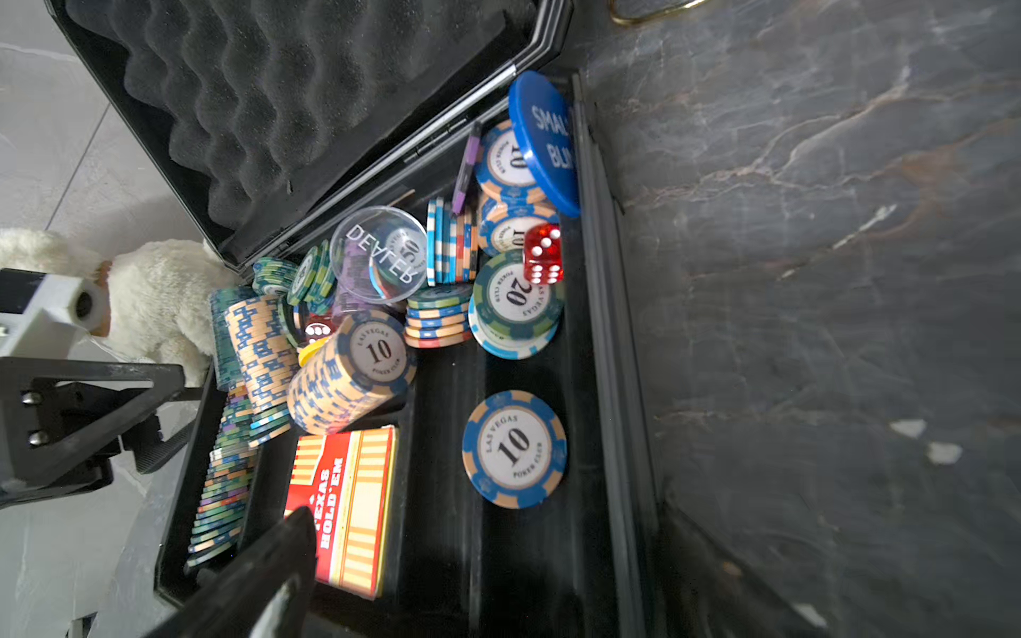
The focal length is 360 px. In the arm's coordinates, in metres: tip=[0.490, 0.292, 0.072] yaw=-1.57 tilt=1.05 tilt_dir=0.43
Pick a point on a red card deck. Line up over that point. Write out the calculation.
Red card deck: at (344, 498)
Spot straight below the gripper: (562, 519)
Gap right in the image ≈ -0.112 m
Gap up in the image ≈ 0.006 m
Image right, in the arm's axes = (cos(yaw), sin(yaw)) = (cos(-1.57), sin(-1.57)) = (0.001, -1.000)
Image up, in the arm's axes = (-sin(yaw), cos(yaw)) = (1.000, 0.001)
Move = gap right · image right + gap up · image up = -0.112 · (0.001, -1.000) + 0.006 · (1.000, 0.001) = (0.006, 0.112) m
New position = tip + move = (0.490, 0.292) + (0.006, 0.112) = (0.496, 0.404) m
Distance to move = √(0.006² + 0.112²) = 0.112 m
Lined up to begin with (within 0.02 m)? 0.112 ≥ 0.02, so no
